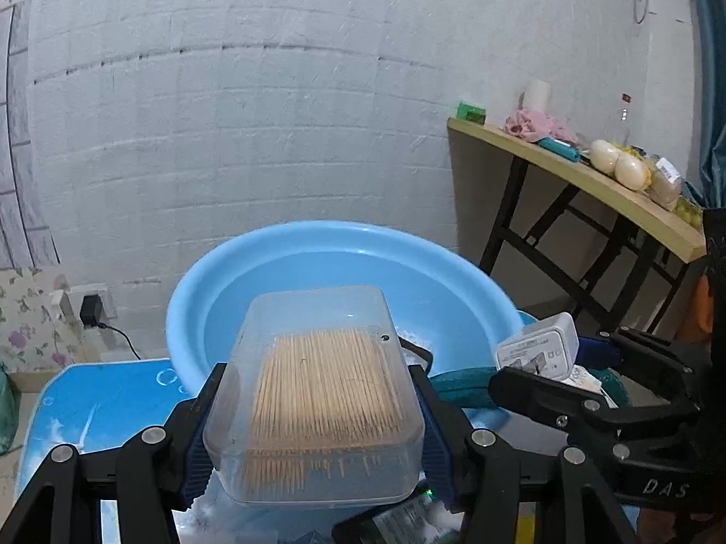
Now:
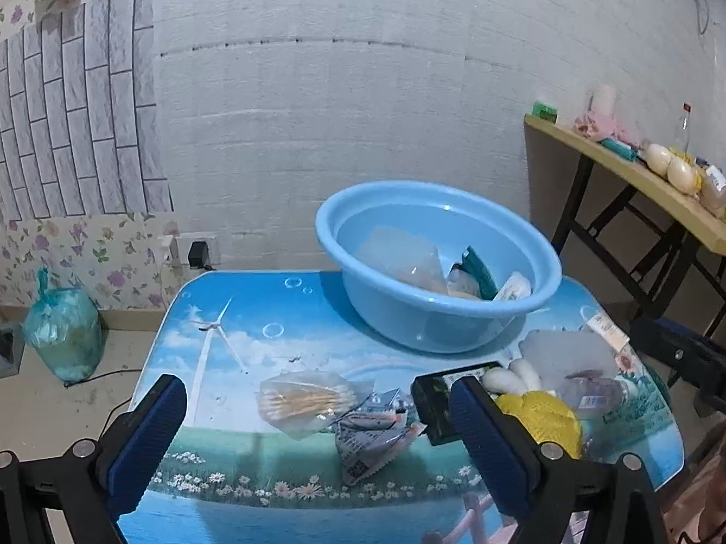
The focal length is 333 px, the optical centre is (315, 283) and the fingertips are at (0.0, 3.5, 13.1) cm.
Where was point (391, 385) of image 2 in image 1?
[302, 529]
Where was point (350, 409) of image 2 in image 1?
out of view
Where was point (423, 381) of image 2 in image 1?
[346, 530]
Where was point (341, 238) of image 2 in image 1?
[211, 324]
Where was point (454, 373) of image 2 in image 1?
[388, 511]
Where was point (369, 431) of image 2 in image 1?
out of view
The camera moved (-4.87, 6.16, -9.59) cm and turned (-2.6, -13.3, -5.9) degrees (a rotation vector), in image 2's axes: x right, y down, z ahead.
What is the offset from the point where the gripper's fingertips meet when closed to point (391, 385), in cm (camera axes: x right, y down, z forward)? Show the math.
Match in image 1: (302, 529)
Lens distortion: too large to triangulate
Estimated depth ≈ 27.6 cm
Right of the camera ≈ 6.6 cm
Down from the camera ≈ 8.9 cm
From the fingertips = (right, down, depth) - fingertips = (6.6, 8.9, 27.6) - (0.0, 3.5, 13.1) = (6.6, 5.4, 14.5) cm
Would closing now pinch that exact spot? no
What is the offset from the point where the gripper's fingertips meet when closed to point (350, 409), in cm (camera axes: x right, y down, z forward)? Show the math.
Match in image 1: out of view, so can't triangulate
Estimated depth ≈ 23.6 cm
Right of the camera ≈ 2.6 cm
Down from the camera ≈ 9.4 cm
From the fingertips = (right, down, depth) - fingertips = (2.6, 9.4, 23.6) - (0.0, 3.5, 13.1) = (2.6, 5.9, 10.5) cm
Would closing now pinch that exact spot? no
